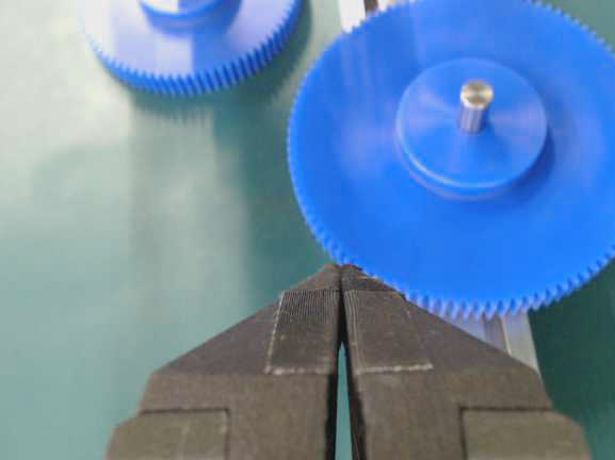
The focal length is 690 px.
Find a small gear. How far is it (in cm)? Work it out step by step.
Position in the image: (166, 47)
Endpoints: (93, 47), (282, 47)
Size in pixels = 282 - 93 = 189 px
True size ~ 9.7 cm
Distance from the camera = focal length * true size / size in pixels = 690 * 9.7 / 189 = 35.4 cm
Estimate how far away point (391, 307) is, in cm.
12.1
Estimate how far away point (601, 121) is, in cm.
28.3
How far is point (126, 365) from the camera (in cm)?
30.3
